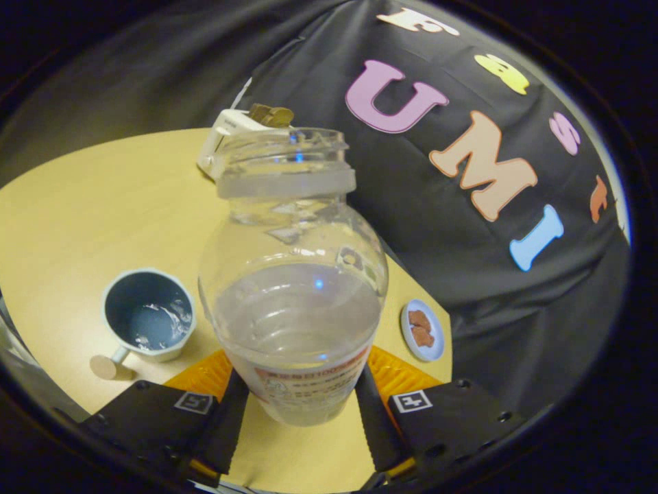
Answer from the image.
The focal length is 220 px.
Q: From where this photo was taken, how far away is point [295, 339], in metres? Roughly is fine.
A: 0.06
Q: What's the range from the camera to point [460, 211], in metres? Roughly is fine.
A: 0.67
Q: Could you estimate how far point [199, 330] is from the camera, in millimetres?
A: 211
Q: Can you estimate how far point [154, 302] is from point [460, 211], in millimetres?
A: 827
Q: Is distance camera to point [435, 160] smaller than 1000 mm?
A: yes
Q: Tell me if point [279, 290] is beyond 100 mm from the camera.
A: no
